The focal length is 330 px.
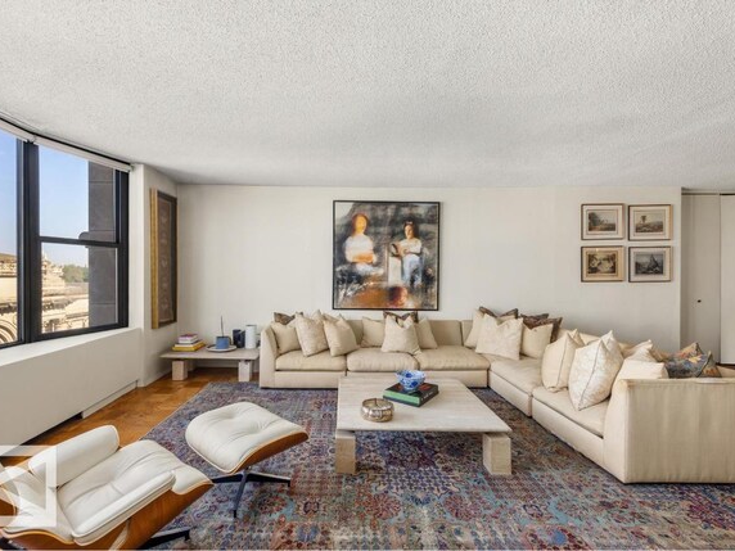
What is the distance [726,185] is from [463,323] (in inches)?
154

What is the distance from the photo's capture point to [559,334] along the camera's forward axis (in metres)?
4.10

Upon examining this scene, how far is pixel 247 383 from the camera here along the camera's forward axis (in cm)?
399

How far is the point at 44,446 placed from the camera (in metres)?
2.41

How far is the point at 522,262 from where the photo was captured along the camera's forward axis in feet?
15.9

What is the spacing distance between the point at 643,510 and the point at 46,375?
4.16 m

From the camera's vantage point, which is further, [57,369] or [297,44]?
[57,369]

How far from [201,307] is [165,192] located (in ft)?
5.20

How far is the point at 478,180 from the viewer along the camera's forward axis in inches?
173

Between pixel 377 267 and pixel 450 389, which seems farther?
pixel 377 267

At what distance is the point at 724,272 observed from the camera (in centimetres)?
500

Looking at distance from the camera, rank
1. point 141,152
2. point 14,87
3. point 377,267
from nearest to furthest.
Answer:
point 14,87 → point 141,152 → point 377,267

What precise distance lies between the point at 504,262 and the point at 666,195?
237cm

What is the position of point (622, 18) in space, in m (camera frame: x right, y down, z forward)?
(1.18, -1.20, 1.62)

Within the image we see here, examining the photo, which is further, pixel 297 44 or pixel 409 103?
pixel 409 103

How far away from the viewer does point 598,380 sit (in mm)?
2497

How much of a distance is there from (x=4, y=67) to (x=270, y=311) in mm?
3349

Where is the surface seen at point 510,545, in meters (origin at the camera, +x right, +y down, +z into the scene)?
(0.70, 1.33, 1.68)

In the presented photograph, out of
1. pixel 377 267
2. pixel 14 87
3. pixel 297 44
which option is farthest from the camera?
pixel 377 267

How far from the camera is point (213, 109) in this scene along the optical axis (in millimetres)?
2421

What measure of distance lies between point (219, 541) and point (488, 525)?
1.39 meters

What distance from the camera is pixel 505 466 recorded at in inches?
88.8

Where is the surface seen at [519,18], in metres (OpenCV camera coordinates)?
(0.71, -1.20, 1.60)
